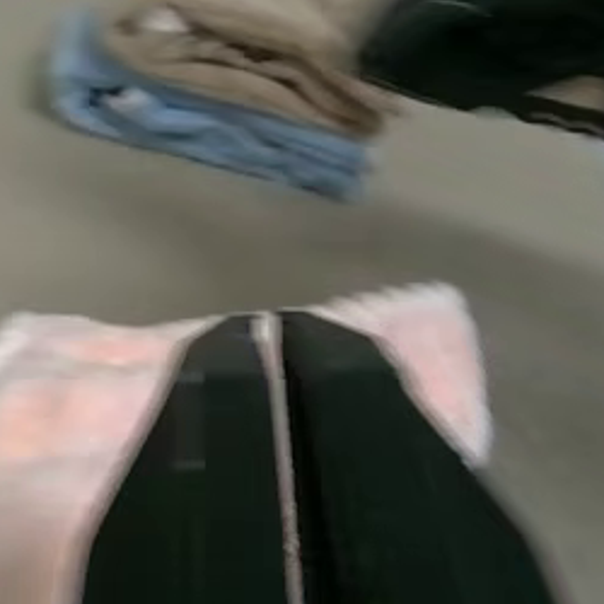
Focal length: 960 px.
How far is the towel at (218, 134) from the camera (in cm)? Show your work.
Actual size ≈ 15.0 cm
Opposite edges: (51, 58), (354, 197)
Size in pixels = sqrt((354 - 51)^2 + (197 - 58)^2) = 333 px
Depth = focal length * actual size / size in pixels = 960 * 15.0 / 333 = 43.2 cm
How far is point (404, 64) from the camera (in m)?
0.227
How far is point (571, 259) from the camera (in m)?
0.445
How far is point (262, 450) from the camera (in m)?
0.070
